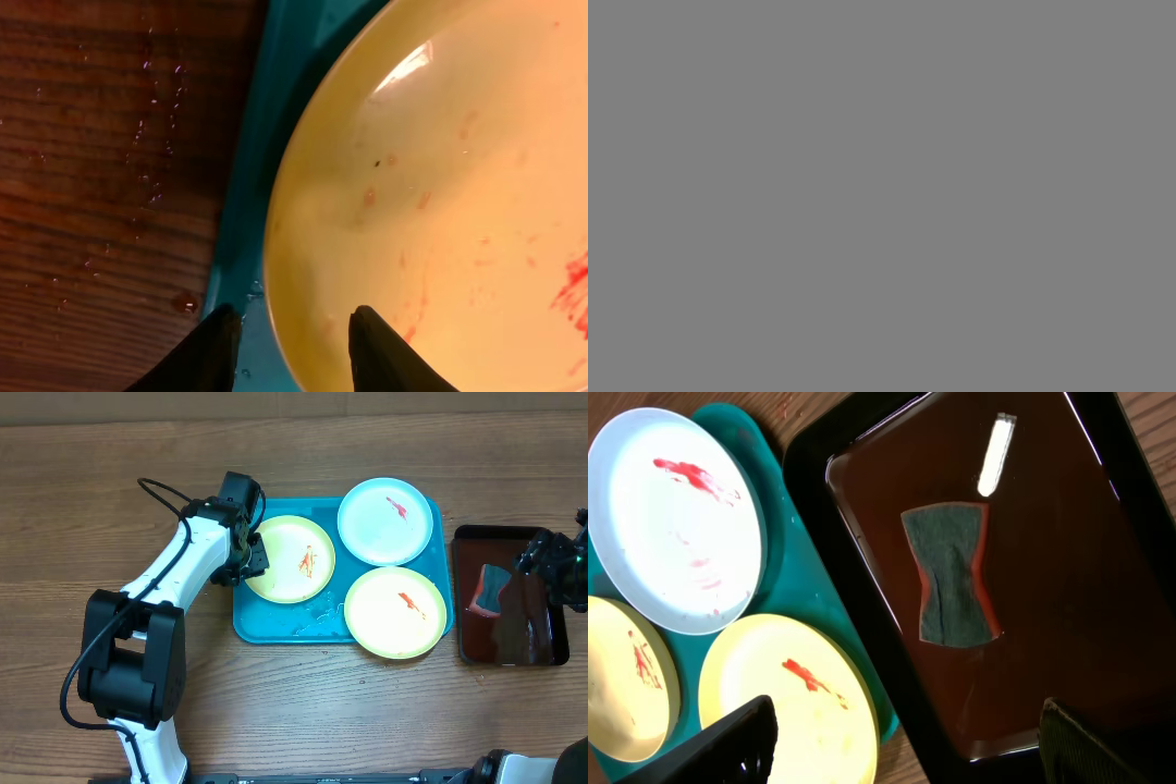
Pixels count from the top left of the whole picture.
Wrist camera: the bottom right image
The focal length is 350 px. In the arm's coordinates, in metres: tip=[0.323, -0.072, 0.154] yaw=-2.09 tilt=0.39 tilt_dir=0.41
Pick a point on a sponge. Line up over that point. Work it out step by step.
Sponge: at (949, 574)
Going straight down, the gripper lands at: (974, 601)
Offset right in the image ~ -0.016 m
Offset up in the image ~ 0.016 m
Image right, in the arm's axes = (cos(yaw), sin(yaw)) = (cos(-2.09), sin(-2.09)) = (-0.496, -0.868)
Image up, in the arm's axes = (-sin(yaw), cos(yaw)) = (0.868, -0.496)
Move = offset right * image right + offset up * image up = -0.016 * (-0.496, -0.868) + 0.016 * (0.868, -0.496) = (0.022, 0.006) m
Target = tip + move = (0.323, -0.072) + (0.022, 0.006) = (0.345, -0.066) m
Length of the move = sqrt(0.022**2 + 0.006**2) = 0.023 m
Lined up to begin with (within 0.02 m)? 0.023 >= 0.02, so no
